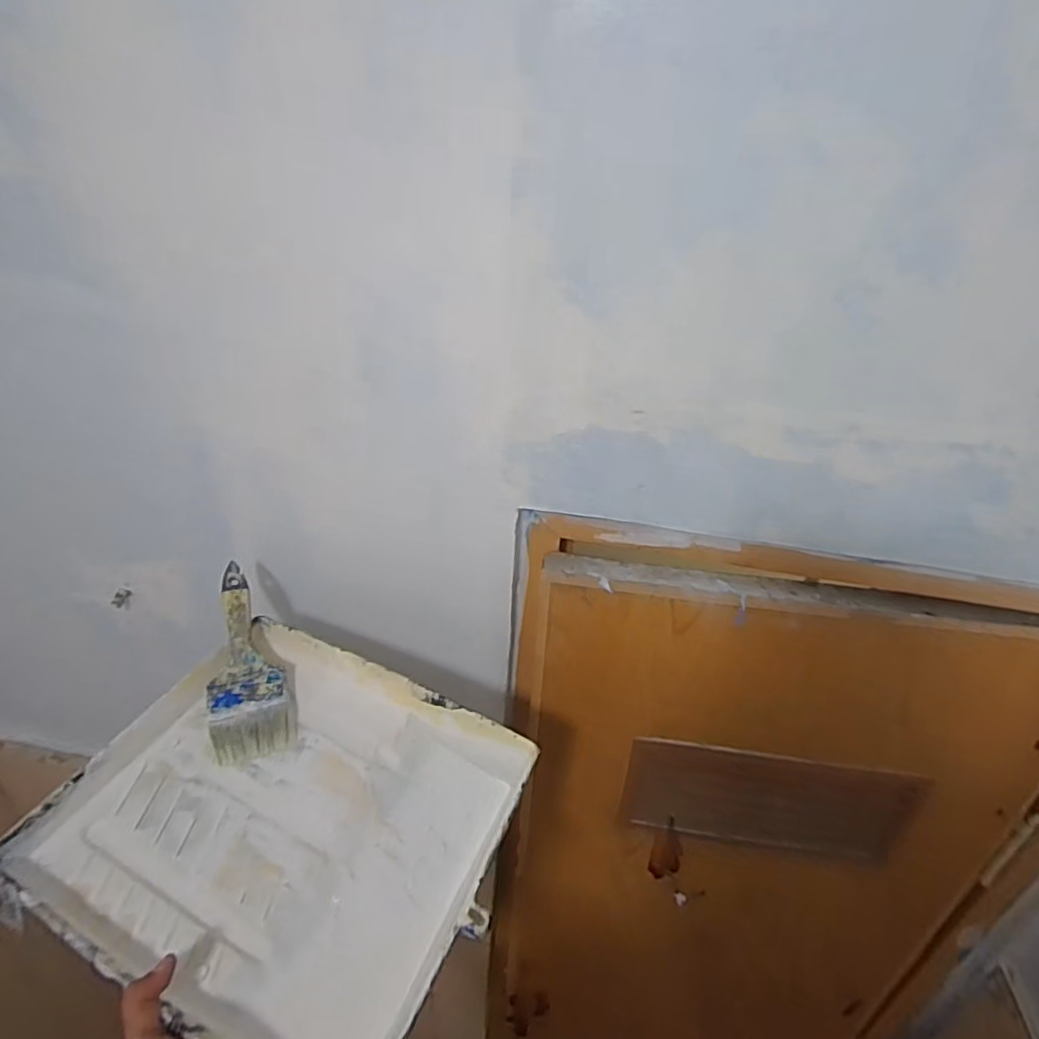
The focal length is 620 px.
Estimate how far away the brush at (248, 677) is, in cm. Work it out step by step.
Opposite edges: (232, 560), (257, 758)
True span across the line of sight: about 20.3 cm
Apparent span = sqrt((257 - 232)^2 + (758 - 560)^2) = 200 px
Distance from the camera = focal length * true span / apparent span = 620 * 20.3 / 200 = 62.9 cm
